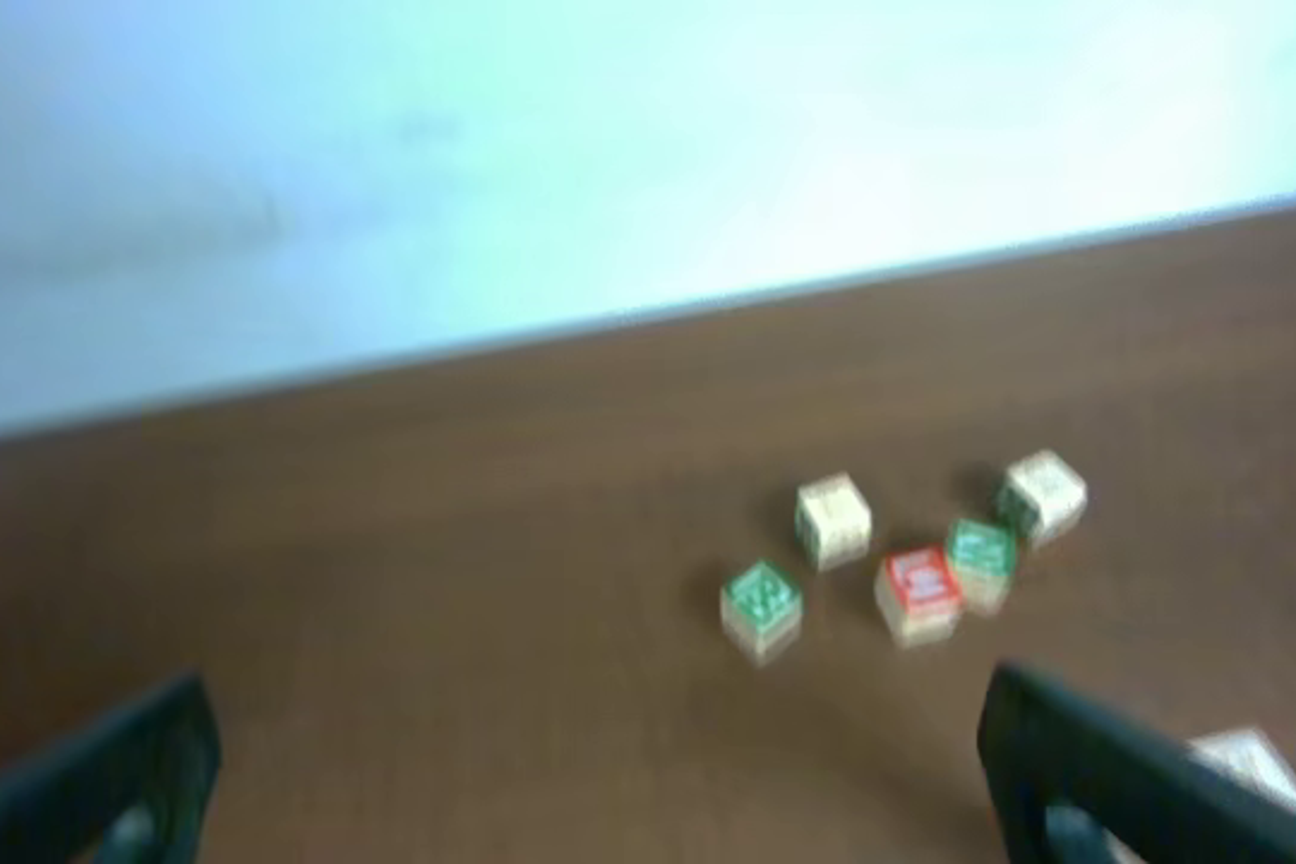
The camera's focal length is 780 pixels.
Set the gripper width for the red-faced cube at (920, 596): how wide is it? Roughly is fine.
4 cm
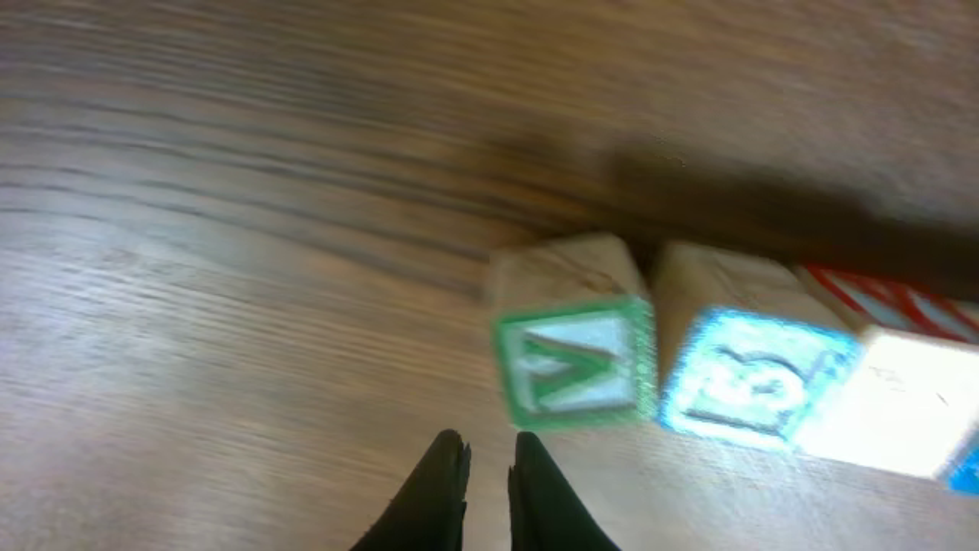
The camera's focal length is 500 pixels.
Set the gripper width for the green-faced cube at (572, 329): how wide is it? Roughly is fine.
3 cm
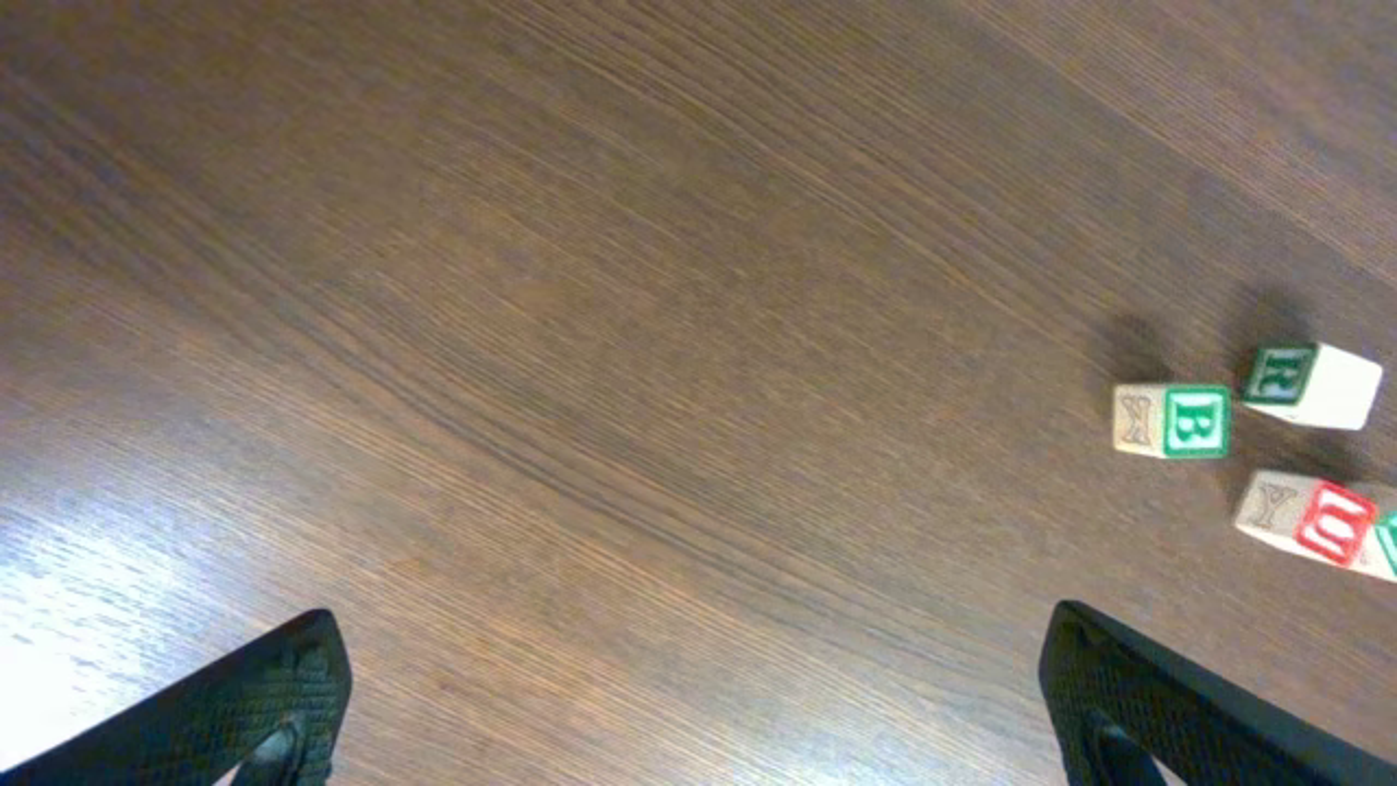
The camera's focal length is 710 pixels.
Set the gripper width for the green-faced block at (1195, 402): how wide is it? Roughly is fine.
3 cm
